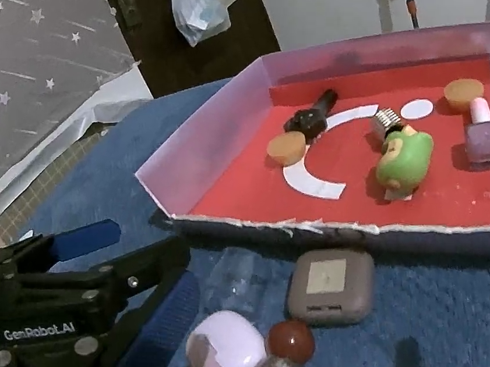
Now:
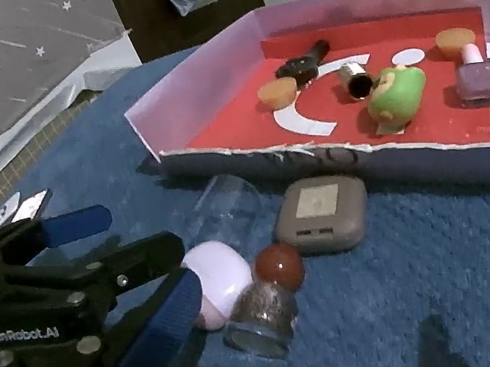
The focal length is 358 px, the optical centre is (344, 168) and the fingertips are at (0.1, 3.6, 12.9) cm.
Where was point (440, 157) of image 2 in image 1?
[445, 239]
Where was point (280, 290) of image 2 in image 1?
[292, 365]
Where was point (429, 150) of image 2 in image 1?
[434, 233]
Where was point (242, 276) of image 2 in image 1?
[256, 349]
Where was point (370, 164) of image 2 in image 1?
[377, 241]
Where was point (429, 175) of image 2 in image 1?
[435, 249]
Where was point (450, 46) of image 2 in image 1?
[458, 100]
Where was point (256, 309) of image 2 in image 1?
out of view
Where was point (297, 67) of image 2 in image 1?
[306, 121]
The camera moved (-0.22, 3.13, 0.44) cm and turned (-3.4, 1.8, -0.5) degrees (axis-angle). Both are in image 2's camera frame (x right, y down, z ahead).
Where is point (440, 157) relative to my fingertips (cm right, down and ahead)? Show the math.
Match in image 1: (445, 239)
Lens distortion: small
Without the rotation = (445, 239) rotated by (3.4, -1.8, 0.5) degrees = (432, 217)
Disparity in y = 217 − 157 = 60 px
Pixels from centre = 217 − 168 = 49 px
Depth = (focal length × move down − pixels from centre × move ahead) ÷ disparity = (358 × 3.13 − 49 × 0.44) ÷ 60 = (1120.54 − 21.56) ÷ 60 = 1098.98 ÷ 60 = 18.3 cm
Right of the camera = (x − centre x) × depth ÷ focal length = (440 − 344) × 18.3 ÷ 358 = 4.9 cm
Down from the camera = (y − centre y) × depth ÷ focal length = (157 − 168) × 18.3 ÷ 358 = -0.6 cm
From the fingertips = (right, down, depth) − fingertips = (4.9, -0.6, 18.3) − (0.1, 3.6, 12.9) = (4.8, -4.2, 5.4) cm
Between the fingers? no
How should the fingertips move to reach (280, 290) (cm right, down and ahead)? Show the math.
Match in image 1: (292, 365)
Lens distortion: too large to triangulate
Depth by eye ≈ 15.4 cm
Right of the camera ≈ -2.9 cm
Down from the camera ≈ 5.5 cm
From the fingertips = (right, down, depth) − fingertips = (-2.9, 5.5, 15.4) − (0.1, 3.6, 12.9) = (-3.0, 1.9, 2.5) cm
Between the fingers? no
